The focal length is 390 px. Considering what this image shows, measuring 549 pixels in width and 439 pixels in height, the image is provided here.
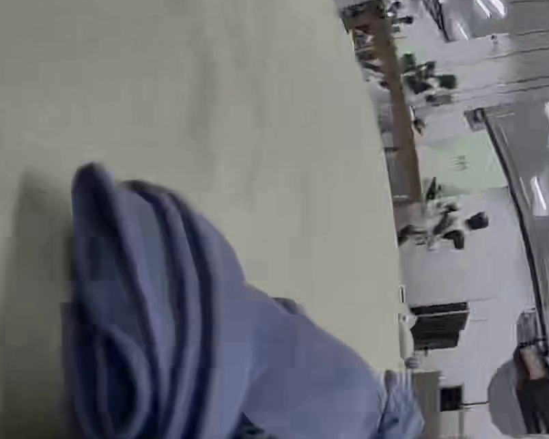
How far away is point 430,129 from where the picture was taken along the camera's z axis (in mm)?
6801

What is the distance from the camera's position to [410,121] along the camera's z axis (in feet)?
6.598

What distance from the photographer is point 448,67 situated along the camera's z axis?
6.287 metres

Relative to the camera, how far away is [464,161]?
17.502ft

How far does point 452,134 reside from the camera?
668.2 cm

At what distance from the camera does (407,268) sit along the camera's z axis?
5470mm

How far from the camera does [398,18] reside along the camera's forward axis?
6.703 m
